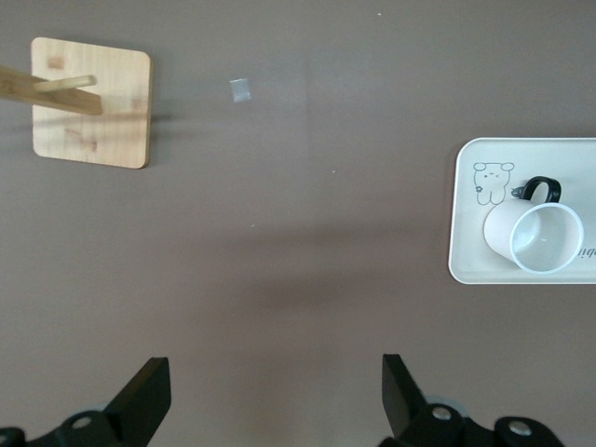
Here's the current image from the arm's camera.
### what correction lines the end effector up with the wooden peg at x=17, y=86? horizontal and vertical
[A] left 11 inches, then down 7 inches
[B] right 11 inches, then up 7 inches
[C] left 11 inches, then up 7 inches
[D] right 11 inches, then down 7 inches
C

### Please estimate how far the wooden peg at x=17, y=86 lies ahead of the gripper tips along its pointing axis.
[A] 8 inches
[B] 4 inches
A

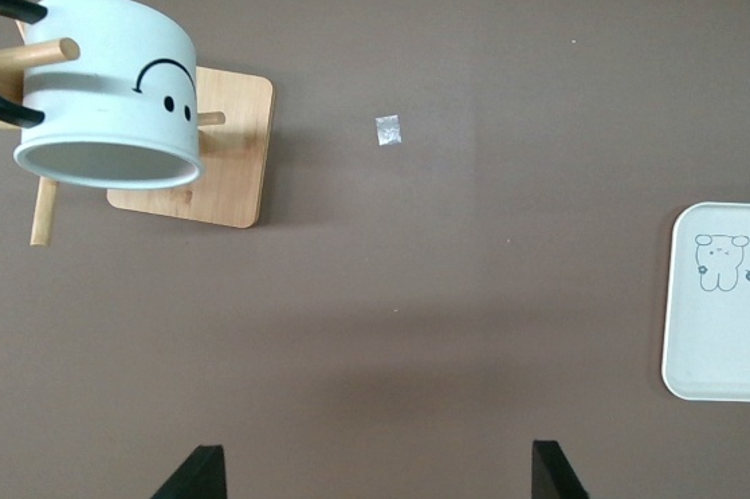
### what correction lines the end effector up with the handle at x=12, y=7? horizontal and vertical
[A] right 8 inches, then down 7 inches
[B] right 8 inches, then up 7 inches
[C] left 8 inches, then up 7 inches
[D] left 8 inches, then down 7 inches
C

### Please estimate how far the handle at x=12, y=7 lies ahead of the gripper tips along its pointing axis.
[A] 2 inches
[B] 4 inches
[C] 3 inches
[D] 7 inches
B

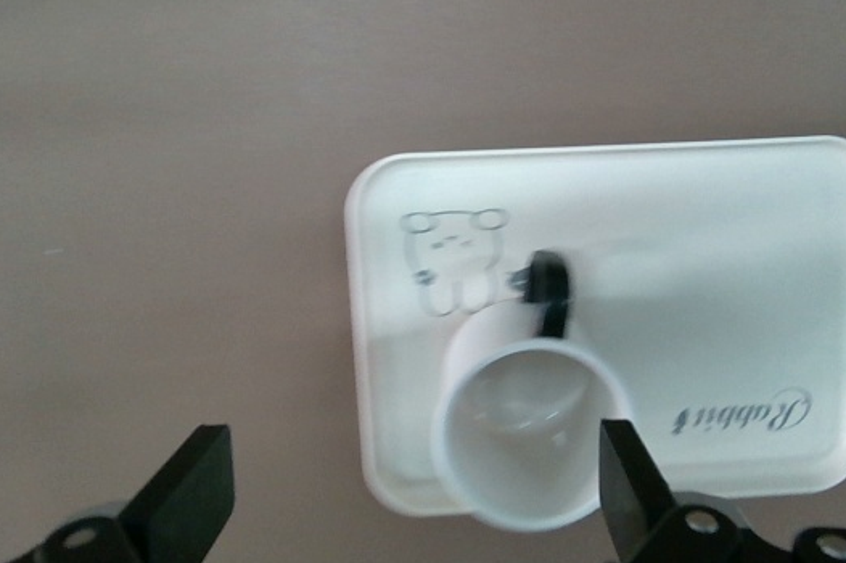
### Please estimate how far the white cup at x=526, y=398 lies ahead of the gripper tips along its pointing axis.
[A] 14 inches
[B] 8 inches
B

